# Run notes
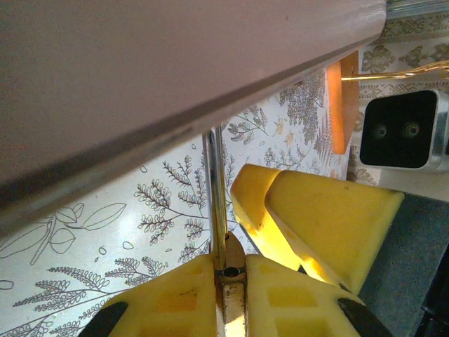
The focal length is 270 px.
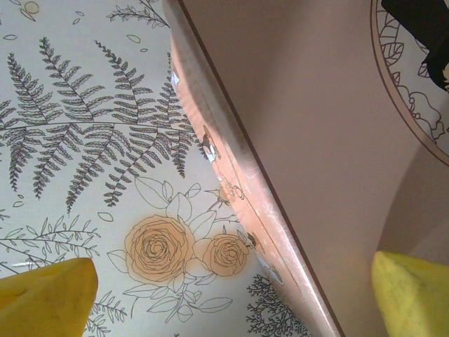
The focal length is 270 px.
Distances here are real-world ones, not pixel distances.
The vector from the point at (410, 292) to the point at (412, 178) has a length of 4.4 centimetres.
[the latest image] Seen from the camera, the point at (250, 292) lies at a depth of 17.1 centimetres.
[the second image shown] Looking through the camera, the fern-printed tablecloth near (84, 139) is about 15.9 centimetres away.
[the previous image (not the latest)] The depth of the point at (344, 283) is 7.9 centimetres.
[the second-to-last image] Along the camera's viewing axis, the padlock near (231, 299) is 8.4 centimetres out.
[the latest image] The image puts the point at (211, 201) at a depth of 17.1 centimetres.
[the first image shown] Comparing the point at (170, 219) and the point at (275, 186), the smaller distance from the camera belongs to the point at (275, 186).
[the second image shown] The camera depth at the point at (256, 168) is 9.3 centimetres.
